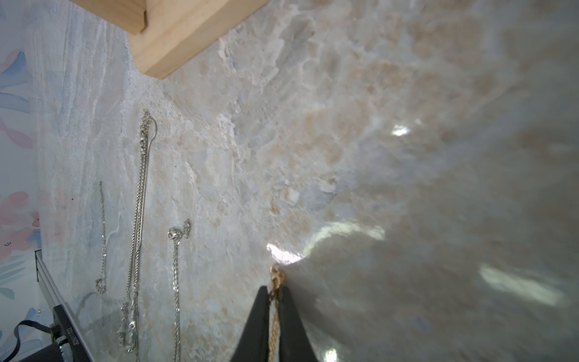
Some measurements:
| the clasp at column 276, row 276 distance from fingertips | 0.8 cm. |
